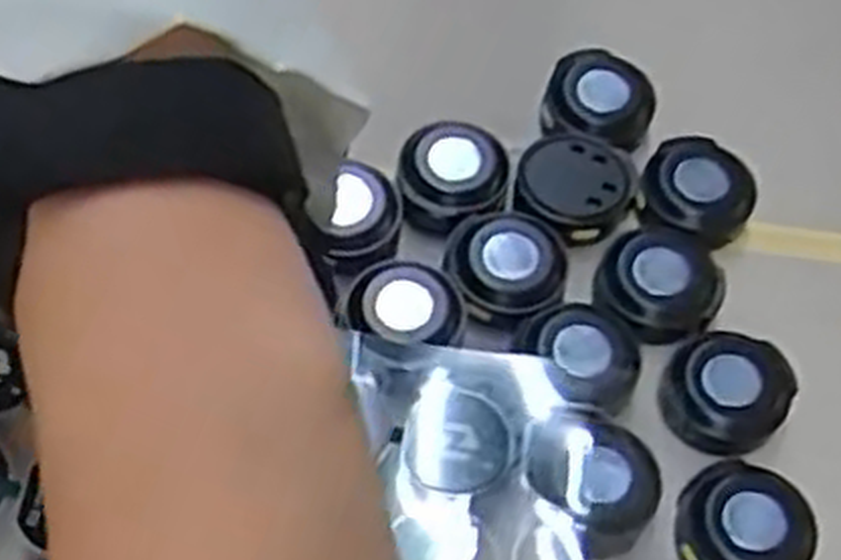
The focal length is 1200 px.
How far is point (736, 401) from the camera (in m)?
0.283
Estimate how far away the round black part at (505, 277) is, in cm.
30.0
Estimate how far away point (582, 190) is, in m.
0.307
